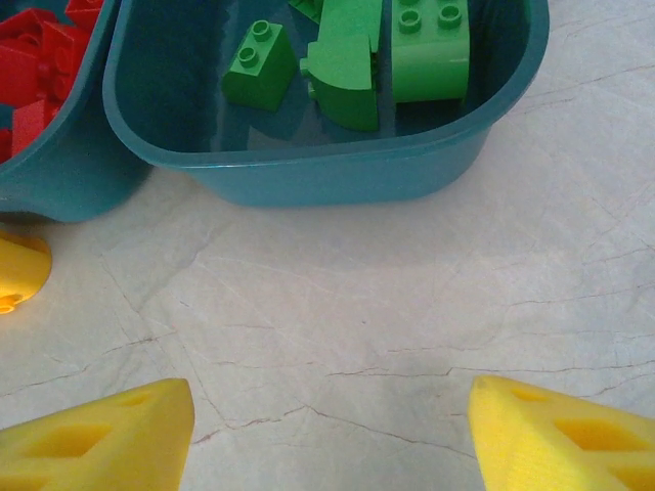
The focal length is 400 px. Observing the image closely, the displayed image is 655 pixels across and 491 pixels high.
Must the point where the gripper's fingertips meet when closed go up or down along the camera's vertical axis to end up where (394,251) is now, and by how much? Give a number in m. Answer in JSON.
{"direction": "up", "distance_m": 0.033}

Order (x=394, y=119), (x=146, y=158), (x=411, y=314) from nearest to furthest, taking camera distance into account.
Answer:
(x=146, y=158), (x=411, y=314), (x=394, y=119)

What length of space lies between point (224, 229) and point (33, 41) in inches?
7.27

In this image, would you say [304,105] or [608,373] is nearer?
[608,373]

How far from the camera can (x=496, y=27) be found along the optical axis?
0.541 ft

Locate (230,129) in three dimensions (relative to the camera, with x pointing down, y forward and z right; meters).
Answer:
(-0.063, 0.216, -0.050)

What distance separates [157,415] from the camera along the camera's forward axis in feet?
0.249

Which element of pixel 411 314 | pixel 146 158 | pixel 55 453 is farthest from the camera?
pixel 411 314

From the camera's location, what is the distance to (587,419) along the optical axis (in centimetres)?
6.9

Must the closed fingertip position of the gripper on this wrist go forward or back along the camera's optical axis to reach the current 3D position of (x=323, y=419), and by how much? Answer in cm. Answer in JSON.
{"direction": "forward", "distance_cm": 7.1}

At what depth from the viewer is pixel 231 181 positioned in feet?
0.508

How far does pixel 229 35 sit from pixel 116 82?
10.4 cm

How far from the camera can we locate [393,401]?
161 mm

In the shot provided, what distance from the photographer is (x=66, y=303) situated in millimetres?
208

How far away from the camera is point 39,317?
20.9 centimetres

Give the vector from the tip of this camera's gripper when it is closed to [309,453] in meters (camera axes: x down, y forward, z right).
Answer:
(0.048, 0.068, -0.007)

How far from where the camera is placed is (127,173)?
0.205m

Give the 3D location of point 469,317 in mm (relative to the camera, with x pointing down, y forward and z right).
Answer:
(29, 165, 60)

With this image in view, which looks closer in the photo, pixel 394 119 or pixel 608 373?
pixel 608 373

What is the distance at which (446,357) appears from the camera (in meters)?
0.162

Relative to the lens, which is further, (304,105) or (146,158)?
(304,105)

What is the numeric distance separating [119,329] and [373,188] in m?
0.141

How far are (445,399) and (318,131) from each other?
0.138 m

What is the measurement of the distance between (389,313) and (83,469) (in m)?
0.132

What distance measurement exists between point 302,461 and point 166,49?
0.195 meters

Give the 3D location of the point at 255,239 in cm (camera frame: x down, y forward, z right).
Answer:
(-0.3, 19.7, -3.3)

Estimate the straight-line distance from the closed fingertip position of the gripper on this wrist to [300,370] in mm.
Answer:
83
